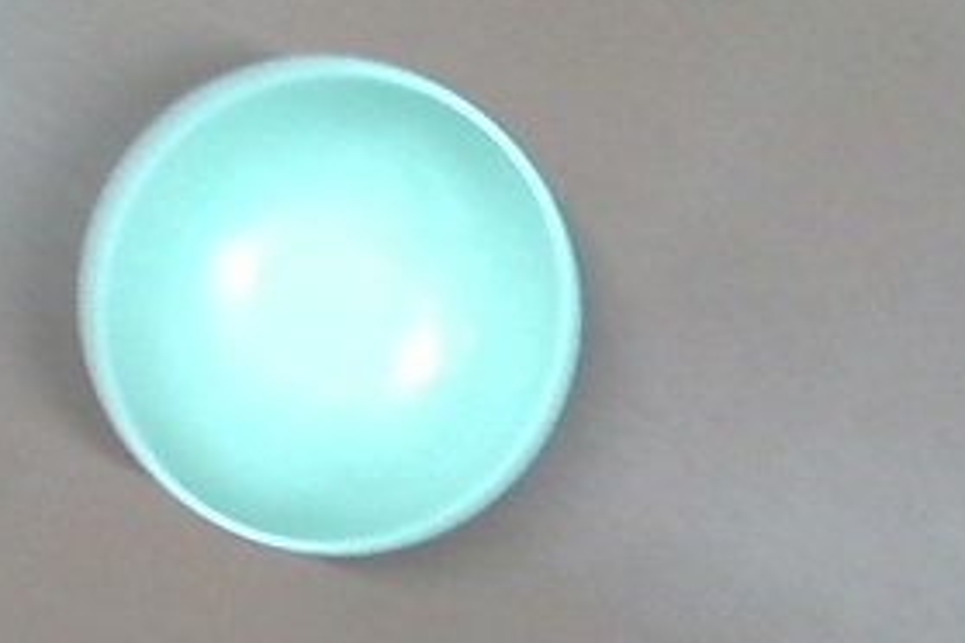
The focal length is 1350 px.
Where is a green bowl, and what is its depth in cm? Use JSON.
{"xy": [326, 288], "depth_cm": 41.3}
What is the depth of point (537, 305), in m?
0.384
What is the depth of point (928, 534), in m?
0.447
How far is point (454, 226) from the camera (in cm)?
40.4
